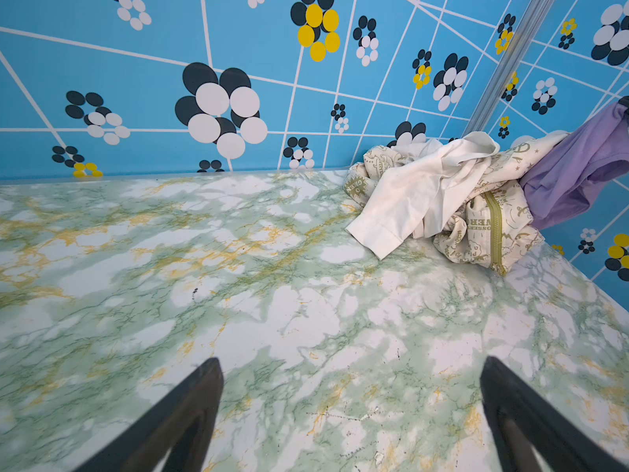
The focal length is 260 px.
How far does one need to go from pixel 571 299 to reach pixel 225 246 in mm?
675

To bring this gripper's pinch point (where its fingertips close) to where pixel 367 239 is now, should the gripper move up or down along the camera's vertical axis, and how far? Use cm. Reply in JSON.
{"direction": "up", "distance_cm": 4.1}

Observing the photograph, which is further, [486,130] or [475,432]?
[486,130]

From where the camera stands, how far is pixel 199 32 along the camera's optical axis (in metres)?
0.441

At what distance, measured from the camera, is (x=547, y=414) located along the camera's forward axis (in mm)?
63

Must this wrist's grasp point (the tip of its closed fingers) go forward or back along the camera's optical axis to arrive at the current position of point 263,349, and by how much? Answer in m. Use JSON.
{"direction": "forward", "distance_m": 0.251}

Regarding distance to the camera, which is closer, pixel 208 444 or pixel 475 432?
pixel 208 444

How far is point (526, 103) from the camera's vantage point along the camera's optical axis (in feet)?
2.122

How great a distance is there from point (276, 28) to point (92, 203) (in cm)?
40.9

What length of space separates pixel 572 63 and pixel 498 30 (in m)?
0.193

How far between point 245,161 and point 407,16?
0.458 m

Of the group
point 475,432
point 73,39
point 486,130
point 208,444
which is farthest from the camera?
point 486,130

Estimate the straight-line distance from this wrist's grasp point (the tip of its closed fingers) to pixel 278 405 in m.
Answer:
0.251

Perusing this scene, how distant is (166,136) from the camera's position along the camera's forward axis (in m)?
0.532

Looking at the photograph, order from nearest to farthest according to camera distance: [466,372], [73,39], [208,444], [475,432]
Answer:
[208,444] → [475,432] → [466,372] → [73,39]

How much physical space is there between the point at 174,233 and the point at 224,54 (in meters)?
0.299

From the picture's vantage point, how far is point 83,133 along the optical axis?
488 mm

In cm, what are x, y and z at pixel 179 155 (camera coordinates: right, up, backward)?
(-26.7, 15.4, -56.5)

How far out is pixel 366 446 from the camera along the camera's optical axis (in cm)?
28.9

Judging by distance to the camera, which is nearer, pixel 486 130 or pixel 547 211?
pixel 547 211

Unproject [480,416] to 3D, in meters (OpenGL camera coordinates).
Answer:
(0.211, -0.212, -0.319)

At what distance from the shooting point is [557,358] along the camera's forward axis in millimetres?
388

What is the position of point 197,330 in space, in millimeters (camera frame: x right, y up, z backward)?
(-139, -107, -352)

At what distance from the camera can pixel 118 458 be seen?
6.4 cm

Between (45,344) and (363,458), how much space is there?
0.348 metres

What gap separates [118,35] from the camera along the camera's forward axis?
418 mm

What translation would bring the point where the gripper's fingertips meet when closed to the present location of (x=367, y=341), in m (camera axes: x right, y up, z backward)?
(0.066, -0.091, -0.273)
